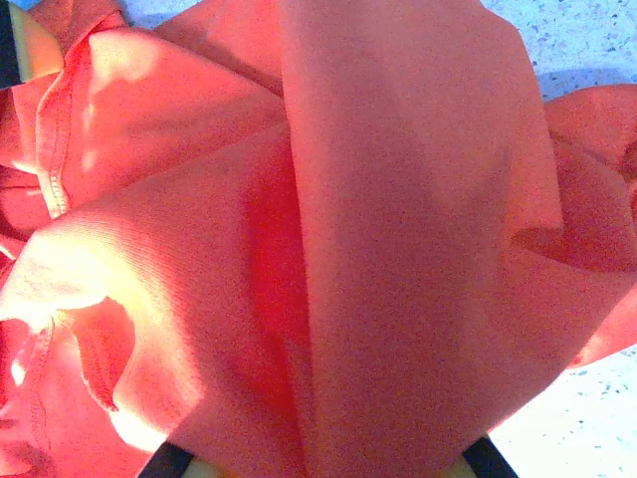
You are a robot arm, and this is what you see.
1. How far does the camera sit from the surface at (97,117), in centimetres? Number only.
22.3
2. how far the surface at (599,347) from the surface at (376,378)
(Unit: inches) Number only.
5.7
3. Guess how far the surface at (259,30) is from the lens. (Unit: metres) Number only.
0.206
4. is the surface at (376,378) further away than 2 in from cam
Yes.
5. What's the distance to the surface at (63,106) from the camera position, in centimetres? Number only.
22.9
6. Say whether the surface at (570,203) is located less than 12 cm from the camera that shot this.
No.
